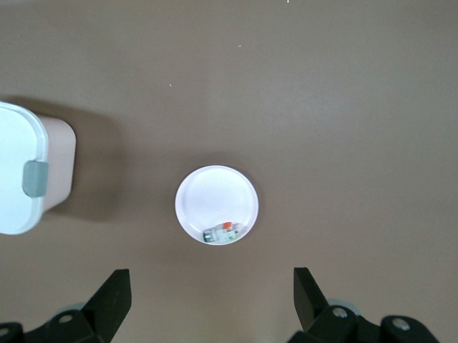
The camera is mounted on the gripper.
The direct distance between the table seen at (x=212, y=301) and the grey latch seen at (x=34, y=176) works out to 47cm.
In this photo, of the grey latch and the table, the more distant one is the table.
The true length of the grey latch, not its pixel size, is 7cm.
